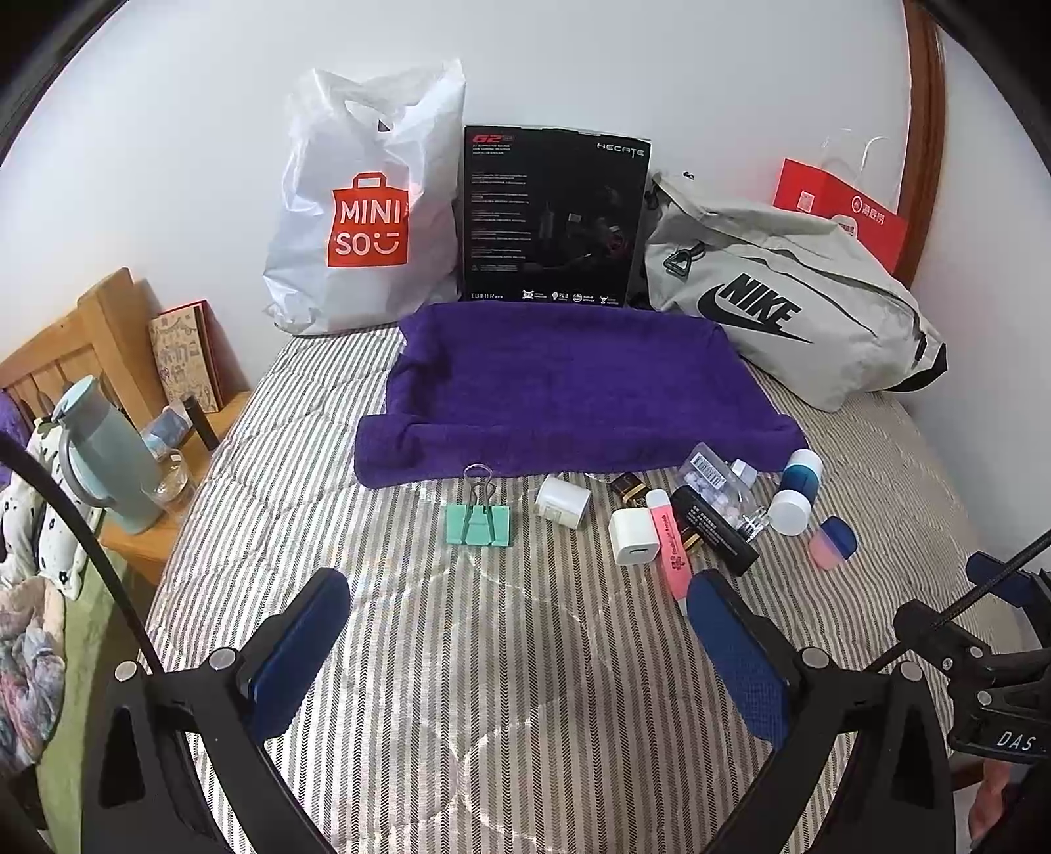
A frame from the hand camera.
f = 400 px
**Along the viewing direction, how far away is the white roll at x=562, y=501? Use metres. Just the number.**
0.253

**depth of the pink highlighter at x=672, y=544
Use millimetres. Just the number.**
240

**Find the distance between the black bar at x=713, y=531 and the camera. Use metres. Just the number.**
0.252

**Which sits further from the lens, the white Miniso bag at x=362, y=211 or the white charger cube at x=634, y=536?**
white Miniso bag

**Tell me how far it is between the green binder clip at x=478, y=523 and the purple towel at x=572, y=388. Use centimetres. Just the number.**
17.1

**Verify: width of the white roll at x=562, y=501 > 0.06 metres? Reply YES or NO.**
NO

